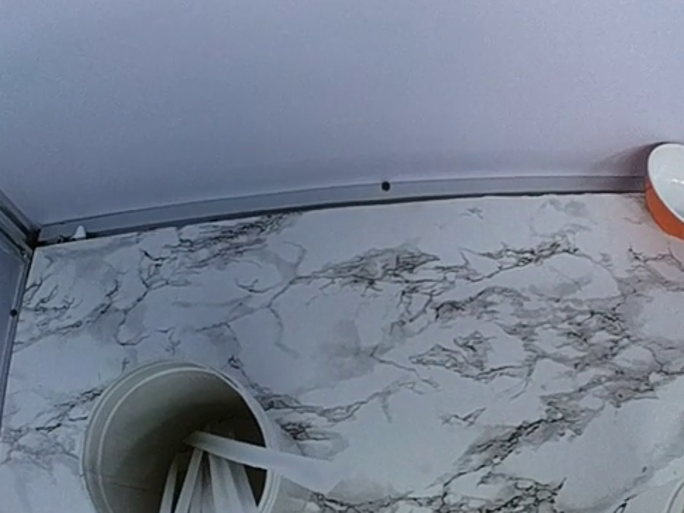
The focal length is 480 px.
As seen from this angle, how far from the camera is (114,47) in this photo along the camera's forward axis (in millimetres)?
325

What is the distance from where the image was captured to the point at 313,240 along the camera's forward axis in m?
0.448

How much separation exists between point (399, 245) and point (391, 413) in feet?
0.509

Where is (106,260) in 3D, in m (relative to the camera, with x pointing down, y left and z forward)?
(0.000, 0.244, 0.454)

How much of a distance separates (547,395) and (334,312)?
0.195 meters

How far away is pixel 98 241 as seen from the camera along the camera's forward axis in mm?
467

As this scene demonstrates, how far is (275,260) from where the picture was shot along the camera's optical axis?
439 mm

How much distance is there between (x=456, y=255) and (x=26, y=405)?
439 mm

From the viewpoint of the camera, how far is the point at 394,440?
13.74 inches

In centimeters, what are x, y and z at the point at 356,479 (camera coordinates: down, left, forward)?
(16.9, -1.1, 33.4)

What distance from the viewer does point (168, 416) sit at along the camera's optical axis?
274 mm

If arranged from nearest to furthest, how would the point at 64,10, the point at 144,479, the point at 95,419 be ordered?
the point at 95,419
the point at 144,479
the point at 64,10

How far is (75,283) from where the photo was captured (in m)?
0.441

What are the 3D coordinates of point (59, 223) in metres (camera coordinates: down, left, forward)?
(-0.045, 0.335, 0.501)

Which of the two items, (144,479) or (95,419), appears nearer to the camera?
(95,419)

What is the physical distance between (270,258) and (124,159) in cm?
17.9

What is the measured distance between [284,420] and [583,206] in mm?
362

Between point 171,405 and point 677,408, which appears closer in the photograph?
point 171,405

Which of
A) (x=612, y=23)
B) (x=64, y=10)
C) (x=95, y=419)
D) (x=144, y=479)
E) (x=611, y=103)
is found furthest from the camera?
(x=611, y=103)

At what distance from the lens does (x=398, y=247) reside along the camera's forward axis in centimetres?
43.9

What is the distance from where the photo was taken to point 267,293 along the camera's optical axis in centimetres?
42.2

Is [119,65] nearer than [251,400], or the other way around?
[251,400]

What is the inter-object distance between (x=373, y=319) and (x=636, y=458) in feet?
0.858
